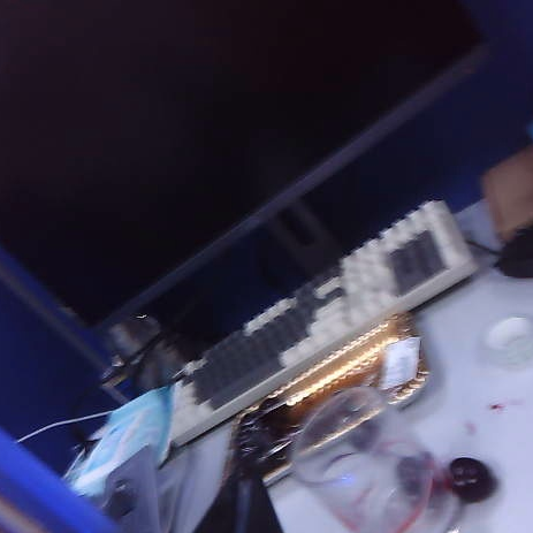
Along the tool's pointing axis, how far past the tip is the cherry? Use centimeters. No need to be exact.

16

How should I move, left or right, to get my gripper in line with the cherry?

right

